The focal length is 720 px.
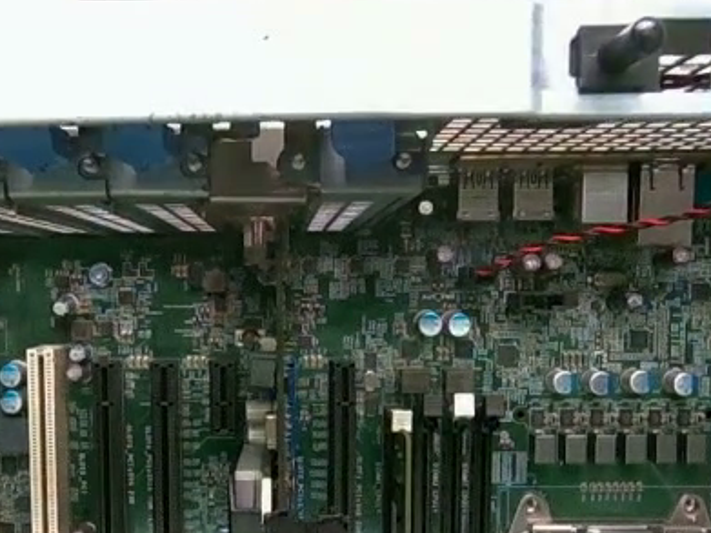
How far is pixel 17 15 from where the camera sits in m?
0.097

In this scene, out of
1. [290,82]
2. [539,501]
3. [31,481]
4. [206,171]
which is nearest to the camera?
[290,82]

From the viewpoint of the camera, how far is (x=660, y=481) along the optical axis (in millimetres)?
261

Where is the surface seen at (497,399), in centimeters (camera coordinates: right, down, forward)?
(4.5, 4.3, 23.7)

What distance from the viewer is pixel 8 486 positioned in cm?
23.6

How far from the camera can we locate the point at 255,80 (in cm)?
10.0

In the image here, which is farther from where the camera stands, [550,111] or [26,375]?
[26,375]

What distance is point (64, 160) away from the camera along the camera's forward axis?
13.2 centimetres

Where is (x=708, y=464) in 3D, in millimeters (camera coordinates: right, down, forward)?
(124, 70, 263)

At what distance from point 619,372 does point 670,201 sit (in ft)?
0.206

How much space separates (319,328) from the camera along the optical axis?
0.250 m

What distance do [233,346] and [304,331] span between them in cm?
2.5

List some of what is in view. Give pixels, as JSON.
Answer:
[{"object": "gpu", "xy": [251, 486]}]

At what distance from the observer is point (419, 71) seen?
0.337ft

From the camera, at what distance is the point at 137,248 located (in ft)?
0.804

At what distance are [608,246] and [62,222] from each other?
0.181 metres

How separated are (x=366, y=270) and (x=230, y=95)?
0.157m
